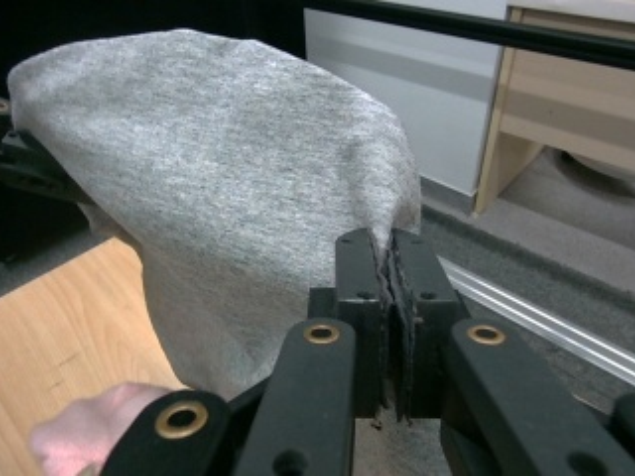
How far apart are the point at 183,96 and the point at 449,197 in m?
1.470

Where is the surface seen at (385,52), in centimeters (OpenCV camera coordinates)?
(22.0, -59.4, 136.5)

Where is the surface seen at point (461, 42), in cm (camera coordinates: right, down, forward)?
(40.4, -54.9, 118.2)

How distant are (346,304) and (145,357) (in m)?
0.414

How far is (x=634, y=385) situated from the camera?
0.959 m

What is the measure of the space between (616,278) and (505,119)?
1.854ft

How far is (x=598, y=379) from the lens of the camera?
99.2 cm

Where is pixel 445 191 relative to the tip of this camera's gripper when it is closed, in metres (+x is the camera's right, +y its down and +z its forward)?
(0.437, -0.171, 1.388)

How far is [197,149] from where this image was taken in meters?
0.121

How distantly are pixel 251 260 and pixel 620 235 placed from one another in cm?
157.2

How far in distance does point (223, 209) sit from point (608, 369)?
3.894 feet

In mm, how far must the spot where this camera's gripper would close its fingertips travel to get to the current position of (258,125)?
48

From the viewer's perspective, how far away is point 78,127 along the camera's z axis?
0.138 m

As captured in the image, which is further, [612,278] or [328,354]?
[612,278]

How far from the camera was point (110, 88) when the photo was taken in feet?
0.439

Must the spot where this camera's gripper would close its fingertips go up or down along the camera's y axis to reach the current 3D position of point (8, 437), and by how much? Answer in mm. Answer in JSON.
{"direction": "down", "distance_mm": 166}

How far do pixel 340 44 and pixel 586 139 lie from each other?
838mm

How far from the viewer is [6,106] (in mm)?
186

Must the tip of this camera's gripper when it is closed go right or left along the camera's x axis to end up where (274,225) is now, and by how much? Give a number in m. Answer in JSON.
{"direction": "left", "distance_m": 0.026}

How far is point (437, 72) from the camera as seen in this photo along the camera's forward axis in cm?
128.0

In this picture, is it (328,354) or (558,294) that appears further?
(558,294)

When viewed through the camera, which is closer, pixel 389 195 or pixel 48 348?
pixel 389 195

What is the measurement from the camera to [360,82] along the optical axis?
150.0 centimetres

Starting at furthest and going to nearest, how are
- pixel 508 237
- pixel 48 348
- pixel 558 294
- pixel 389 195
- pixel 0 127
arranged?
1. pixel 508 237
2. pixel 558 294
3. pixel 48 348
4. pixel 0 127
5. pixel 389 195

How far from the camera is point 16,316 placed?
0.494 metres

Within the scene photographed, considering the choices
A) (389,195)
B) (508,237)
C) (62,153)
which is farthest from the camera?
(508,237)

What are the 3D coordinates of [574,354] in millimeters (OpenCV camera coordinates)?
(644, 291, 1039)
